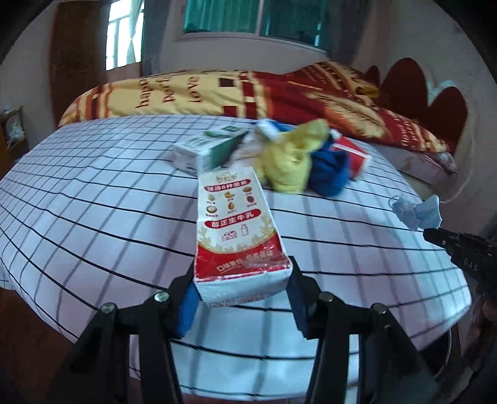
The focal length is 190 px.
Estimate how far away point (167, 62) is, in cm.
140.6
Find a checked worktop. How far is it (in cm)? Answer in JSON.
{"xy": [93, 199], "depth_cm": 19.5}
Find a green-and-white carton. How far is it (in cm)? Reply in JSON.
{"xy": [205, 149], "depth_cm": 23.0}
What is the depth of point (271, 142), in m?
0.205
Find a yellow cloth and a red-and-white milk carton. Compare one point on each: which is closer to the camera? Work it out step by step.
Yellow cloth: at (289, 162), depth: about 20.0 cm
Red-and-white milk carton: at (238, 230), depth: about 11.0 cm
Depths: 11.0 < 20.0
Closer: red-and-white milk carton
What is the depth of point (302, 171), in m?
0.213
